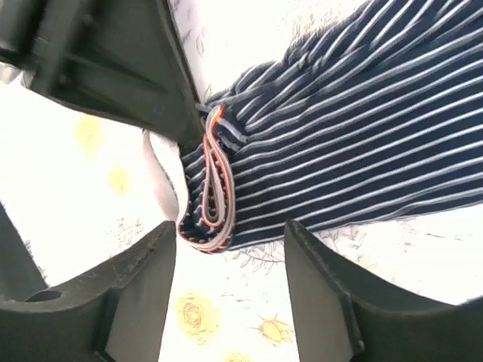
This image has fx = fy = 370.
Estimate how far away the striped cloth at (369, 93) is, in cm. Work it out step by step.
Actual size ~ 10.0 cm
Edges: (355, 13), (393, 219)
Size in the image = sqrt((393 - 355)**2 + (219 - 13)**2) = 209 px
Distance from the camera = focal length * actual size / size in the image = 370 * 10.0 / 209 = 17.7 cm
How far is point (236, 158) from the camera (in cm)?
20.0
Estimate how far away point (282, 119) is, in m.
0.188
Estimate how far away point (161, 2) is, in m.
0.151
